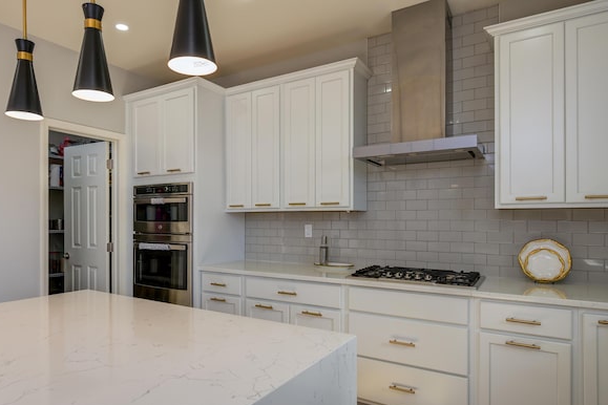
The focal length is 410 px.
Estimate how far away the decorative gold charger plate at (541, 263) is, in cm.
251.0
